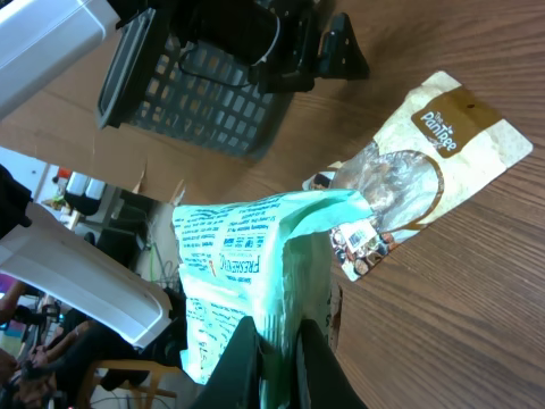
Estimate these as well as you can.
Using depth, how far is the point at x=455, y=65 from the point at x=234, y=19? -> 25.1cm
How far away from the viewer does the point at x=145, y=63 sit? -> 51.9cm
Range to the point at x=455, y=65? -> 40.5cm
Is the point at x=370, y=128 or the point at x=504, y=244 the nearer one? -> the point at x=504, y=244
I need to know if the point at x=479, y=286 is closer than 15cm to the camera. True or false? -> false
